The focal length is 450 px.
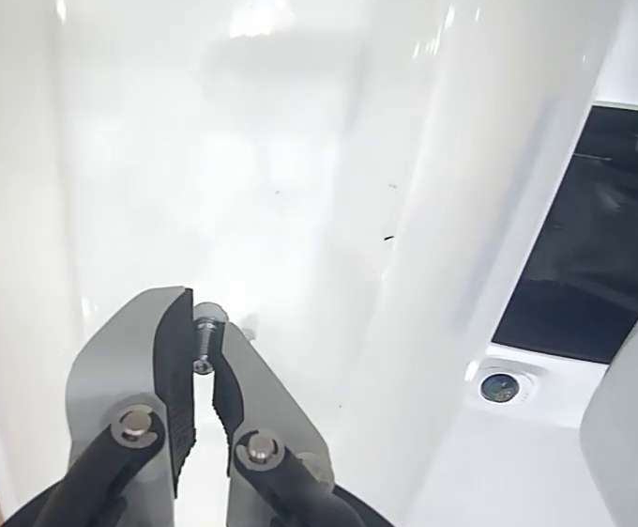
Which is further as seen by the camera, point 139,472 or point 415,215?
point 415,215

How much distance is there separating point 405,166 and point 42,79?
17.9 cm

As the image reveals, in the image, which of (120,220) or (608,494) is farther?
(608,494)

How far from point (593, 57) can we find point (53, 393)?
34.3cm

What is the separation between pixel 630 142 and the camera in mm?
646

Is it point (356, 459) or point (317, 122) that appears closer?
point (317, 122)

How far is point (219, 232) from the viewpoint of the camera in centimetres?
23.8

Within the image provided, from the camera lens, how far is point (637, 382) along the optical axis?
0.30 meters

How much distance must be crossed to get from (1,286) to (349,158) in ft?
0.71

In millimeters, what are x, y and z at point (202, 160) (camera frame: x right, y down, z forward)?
(-57, -51, 224)

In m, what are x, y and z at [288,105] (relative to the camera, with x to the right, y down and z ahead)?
(-0.014, -0.071, 0.218)

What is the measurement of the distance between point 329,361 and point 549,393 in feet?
1.81

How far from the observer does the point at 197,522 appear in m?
0.33

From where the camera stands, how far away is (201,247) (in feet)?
0.79

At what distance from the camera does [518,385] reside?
0.69 m

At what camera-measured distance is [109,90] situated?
208mm

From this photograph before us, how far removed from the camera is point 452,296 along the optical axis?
25.9 centimetres

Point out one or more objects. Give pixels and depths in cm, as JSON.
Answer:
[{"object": "small silver threaded bolt", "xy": [206, 336], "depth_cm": 12.1}]
